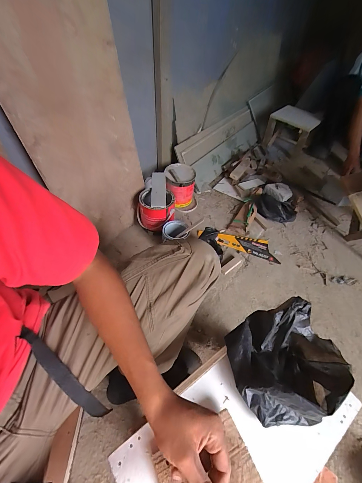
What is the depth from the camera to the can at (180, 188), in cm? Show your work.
Edges: (180, 163), (180, 208)
Real size across the view ≈ 22.4 cm
Size in pixels = 208 - 163 = 45 px
Focal length ≈ 220 px
Depth = focal length · real size / size in pixels = 220 · 22.4 / 45 = 109.5 cm
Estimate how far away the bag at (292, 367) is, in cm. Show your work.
Edges: (252, 313), (320, 422)
Real size across the view ≈ 24.8 cm
Size in pixels = √((320 - 252)² + (422 - 313)²) = 128 px
Depth = focal length · real size / size in pixels = 220 · 24.8 / 128 = 42.6 cm
